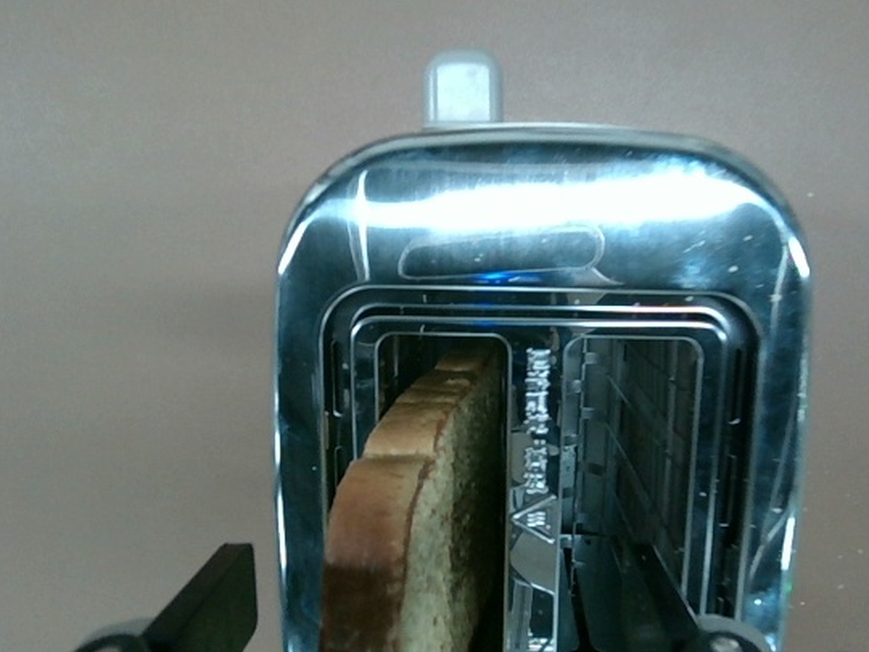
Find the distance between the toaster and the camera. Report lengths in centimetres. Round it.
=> Approximately 16 cm.
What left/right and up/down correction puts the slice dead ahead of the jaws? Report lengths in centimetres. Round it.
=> Left 1 cm; up 1 cm.
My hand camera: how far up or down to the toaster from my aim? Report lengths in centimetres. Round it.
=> Up 8 cm.
